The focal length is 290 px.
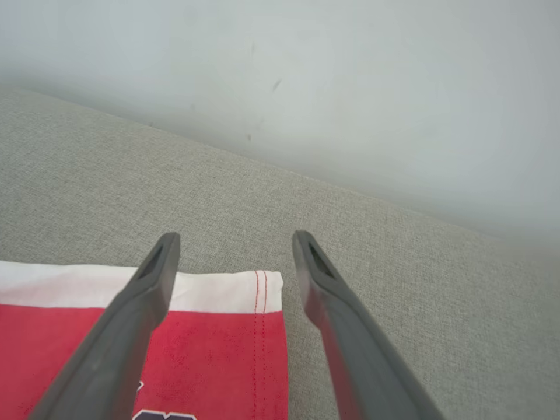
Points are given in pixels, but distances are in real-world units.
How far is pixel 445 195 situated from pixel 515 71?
155 millimetres

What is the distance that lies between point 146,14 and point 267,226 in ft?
0.994

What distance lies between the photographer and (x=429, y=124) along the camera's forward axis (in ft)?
1.091

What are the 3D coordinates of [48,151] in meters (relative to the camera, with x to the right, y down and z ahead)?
(-0.206, -0.053, 0.233)

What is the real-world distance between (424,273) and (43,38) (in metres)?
0.571

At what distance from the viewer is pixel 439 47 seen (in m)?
0.279

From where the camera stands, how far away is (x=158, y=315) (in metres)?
0.080

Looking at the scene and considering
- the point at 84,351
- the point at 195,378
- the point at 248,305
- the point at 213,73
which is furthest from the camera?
the point at 213,73

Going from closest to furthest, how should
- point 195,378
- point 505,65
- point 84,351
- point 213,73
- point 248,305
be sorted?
1. point 84,351
2. point 195,378
3. point 248,305
4. point 505,65
5. point 213,73

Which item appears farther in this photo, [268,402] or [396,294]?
[396,294]

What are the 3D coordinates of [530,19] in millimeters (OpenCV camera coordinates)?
(196, -149, 246)

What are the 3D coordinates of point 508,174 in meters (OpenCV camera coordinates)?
(0.253, -0.039, 0.346)

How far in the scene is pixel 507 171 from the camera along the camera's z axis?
0.344m

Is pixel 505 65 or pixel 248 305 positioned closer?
pixel 248 305

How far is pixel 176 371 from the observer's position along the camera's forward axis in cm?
14.0

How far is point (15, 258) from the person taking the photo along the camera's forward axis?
166 mm

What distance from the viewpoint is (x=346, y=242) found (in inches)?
8.72

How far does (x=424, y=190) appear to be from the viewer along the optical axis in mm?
395

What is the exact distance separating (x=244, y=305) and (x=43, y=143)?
0.238 meters

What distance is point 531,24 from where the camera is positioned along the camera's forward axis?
0.813ft

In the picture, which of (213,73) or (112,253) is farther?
(213,73)

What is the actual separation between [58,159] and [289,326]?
23.8 centimetres

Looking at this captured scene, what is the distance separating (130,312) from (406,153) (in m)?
0.364
